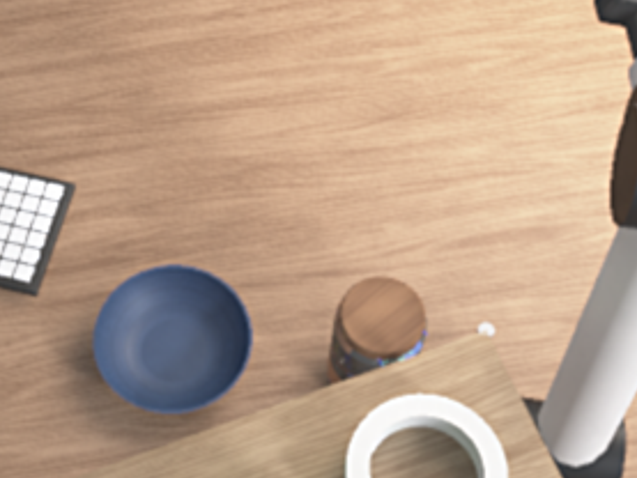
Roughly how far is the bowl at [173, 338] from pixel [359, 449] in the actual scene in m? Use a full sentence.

distance from the bowl at [173, 338] to pixel [359, 449] is roughly 0.410 m

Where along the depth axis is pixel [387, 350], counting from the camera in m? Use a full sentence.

Relative to the camera, pixel [387, 350] sits at a depth of 1.056 m.

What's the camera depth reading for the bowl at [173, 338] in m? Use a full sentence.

The bowl at [173, 338] appears at a camera distance of 1.196 m.

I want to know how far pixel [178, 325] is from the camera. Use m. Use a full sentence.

From the viewpoint of this photo, pixel [178, 325] is 1.203 m away.

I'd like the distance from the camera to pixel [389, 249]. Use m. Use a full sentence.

Pixel [389, 249] has a depth from the camera of 1.256 m.

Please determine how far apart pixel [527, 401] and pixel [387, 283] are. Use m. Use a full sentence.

Pixel [527, 401] and pixel [387, 283] are 0.154 m apart.

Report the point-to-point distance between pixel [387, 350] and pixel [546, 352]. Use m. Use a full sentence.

The 3D distance between pixel [387, 350] and pixel [546, 352] comes to 0.226 m.

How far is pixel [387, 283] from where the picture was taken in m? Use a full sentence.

The estimated depth of pixel [387, 283] from the camera is 1.083 m.

